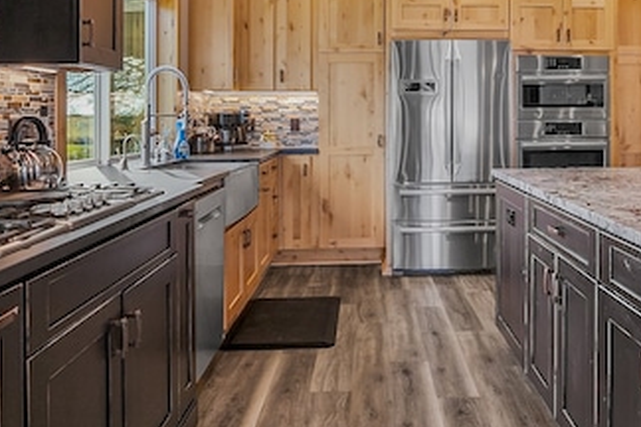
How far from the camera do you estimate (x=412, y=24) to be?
437cm

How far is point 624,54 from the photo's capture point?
4727 mm

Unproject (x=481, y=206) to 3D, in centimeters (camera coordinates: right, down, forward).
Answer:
(123, -5, 446)

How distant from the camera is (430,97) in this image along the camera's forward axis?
4.36 meters

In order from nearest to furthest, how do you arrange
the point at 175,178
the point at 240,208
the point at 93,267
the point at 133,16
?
the point at 93,267 → the point at 175,178 → the point at 240,208 → the point at 133,16

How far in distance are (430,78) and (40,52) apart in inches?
110

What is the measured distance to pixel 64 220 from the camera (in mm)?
1541

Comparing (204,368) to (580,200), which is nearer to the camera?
(580,200)

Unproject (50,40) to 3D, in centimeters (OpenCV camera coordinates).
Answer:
(-93, -62, 222)

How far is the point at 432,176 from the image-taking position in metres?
4.47

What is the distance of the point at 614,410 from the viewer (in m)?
1.59

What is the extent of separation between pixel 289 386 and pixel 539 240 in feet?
4.29

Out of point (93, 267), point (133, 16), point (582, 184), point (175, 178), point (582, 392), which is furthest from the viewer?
point (133, 16)

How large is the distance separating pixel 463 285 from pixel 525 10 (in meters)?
2.14

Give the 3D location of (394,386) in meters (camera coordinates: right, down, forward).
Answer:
(0.34, 0.75, 2.76)

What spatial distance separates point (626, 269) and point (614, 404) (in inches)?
15.2

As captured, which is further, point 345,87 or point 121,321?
point 345,87

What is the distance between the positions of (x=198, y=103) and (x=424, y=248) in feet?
7.17

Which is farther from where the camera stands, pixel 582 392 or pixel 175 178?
pixel 175 178

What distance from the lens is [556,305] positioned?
6.67 ft

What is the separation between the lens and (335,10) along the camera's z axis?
4777mm

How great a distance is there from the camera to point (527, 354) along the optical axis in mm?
2467

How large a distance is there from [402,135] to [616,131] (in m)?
1.91
